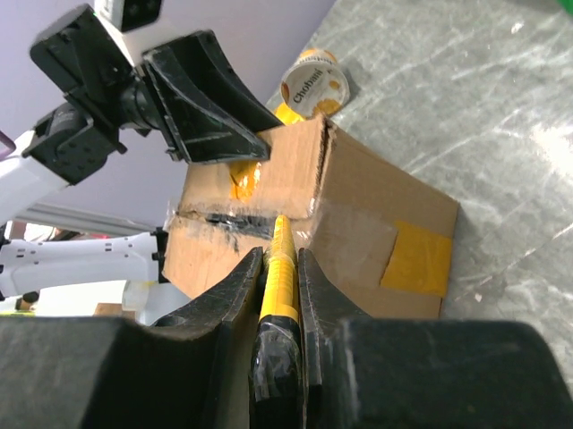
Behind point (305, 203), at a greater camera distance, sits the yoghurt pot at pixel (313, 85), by 10 inches.
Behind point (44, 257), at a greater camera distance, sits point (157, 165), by 12 inches.
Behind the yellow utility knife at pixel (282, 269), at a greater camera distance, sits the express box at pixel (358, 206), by 5 inches.
